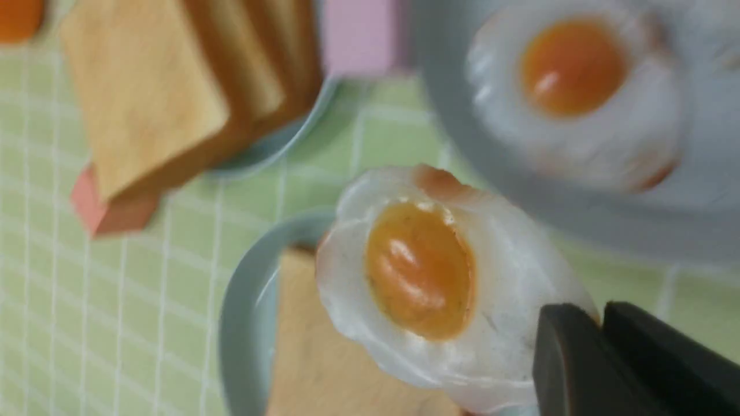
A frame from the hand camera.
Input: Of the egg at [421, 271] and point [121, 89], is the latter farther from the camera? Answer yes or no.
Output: Yes
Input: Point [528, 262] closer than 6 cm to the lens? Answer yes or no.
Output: No
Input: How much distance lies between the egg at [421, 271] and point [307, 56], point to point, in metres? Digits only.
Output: 0.160
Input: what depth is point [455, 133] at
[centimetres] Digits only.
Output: 21.3
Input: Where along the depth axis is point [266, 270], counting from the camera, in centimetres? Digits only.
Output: 29.6
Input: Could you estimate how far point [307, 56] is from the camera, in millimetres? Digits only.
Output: 251
